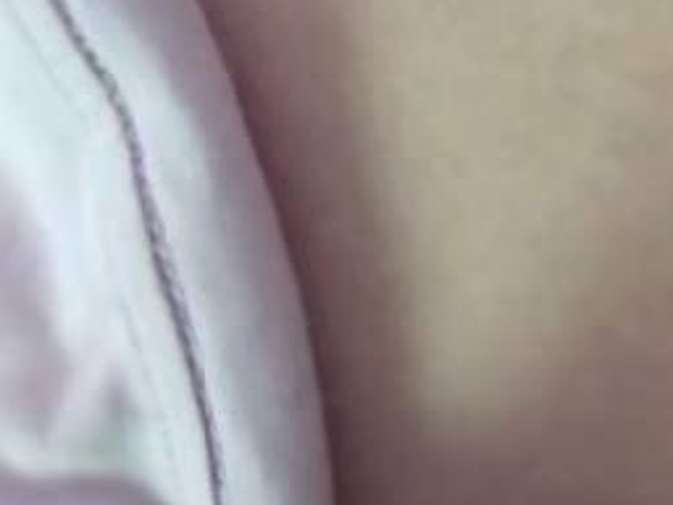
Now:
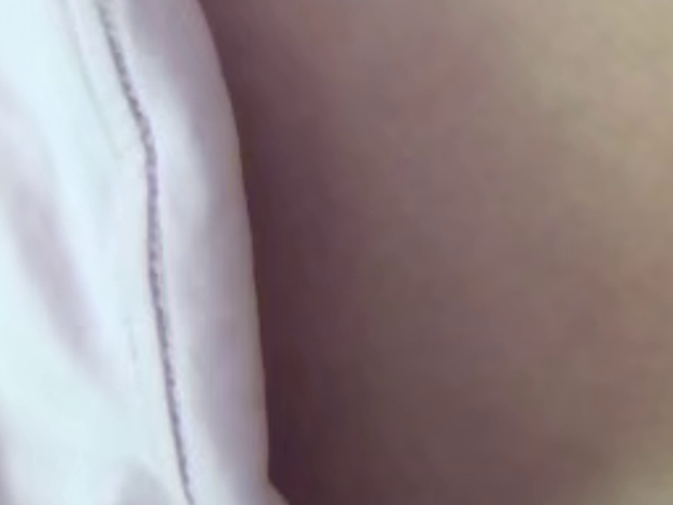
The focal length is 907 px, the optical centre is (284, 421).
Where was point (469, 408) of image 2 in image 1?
[449, 444]
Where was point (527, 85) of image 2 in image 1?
[530, 13]
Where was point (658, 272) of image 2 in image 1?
out of view
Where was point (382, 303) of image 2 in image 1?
[335, 304]
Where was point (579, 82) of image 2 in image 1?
[602, 10]
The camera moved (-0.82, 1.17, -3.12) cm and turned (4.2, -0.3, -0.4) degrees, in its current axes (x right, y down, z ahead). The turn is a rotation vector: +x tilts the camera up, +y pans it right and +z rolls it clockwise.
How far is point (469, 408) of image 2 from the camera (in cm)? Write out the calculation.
Match in image 1: (449, 444)
Lens distortion: small
Corrected for the turn = (449, 444) rotated by (-4.2, 0.3, 0.4) degrees = (454, 512)
Disparity in y = 512 − 408 = 104 px
Pixels from centre = 512 − 421 = 91 px
Depth = (focal length × move down − pixels from centre × move ahead) ÷ disparity = (907 × 1.17 − 91 × (-3.12)) ÷ 104 = (1061.19 − (-283.92)) ÷ 104 = 1345.11 ÷ 104 = 12.9 cm
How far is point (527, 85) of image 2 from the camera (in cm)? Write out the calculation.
Match in image 1: (530, 13)
Lens distortion: too large to triangulate
Depth ≈ 11.7 cm
